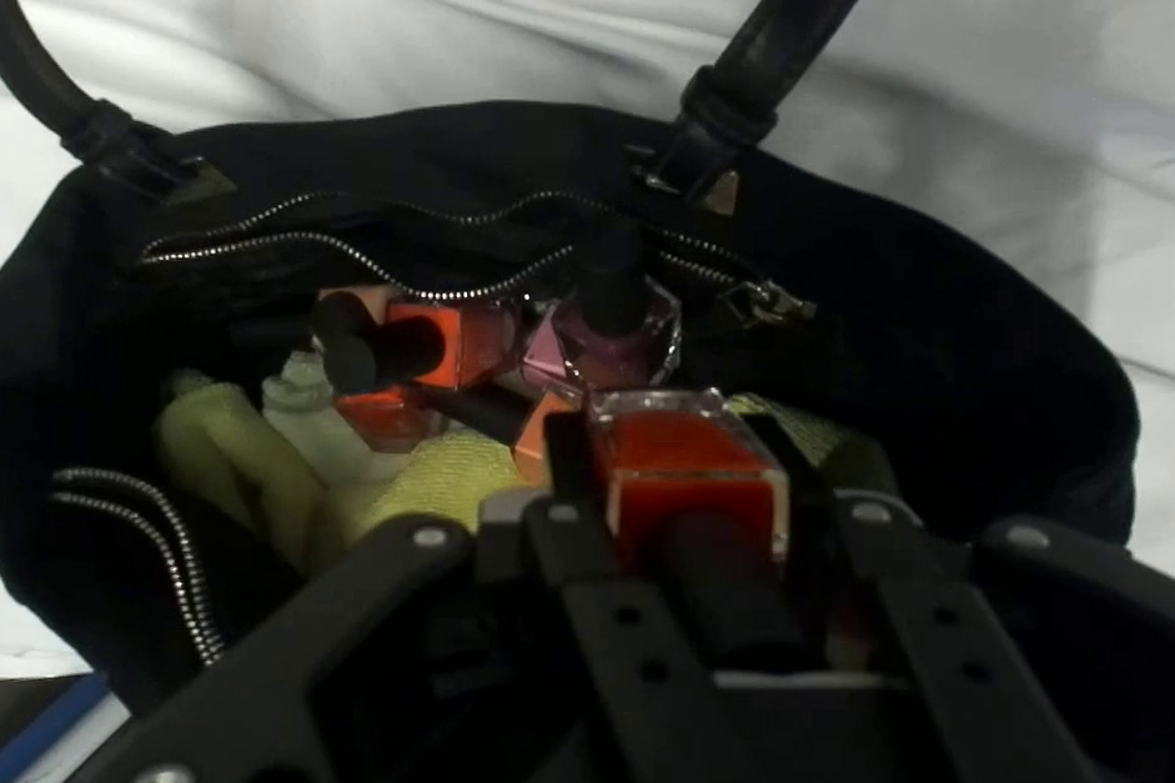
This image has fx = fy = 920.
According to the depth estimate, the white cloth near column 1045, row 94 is 0.25 m from the camera.
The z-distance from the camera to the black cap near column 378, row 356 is 0.25 m.
